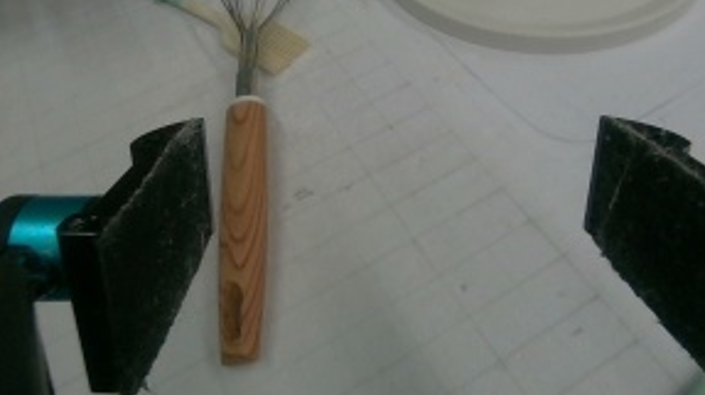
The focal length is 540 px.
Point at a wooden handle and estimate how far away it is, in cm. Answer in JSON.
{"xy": [244, 177], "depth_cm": 23.6}
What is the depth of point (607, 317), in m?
0.203
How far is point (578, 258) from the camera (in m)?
0.218
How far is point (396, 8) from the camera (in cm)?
32.7
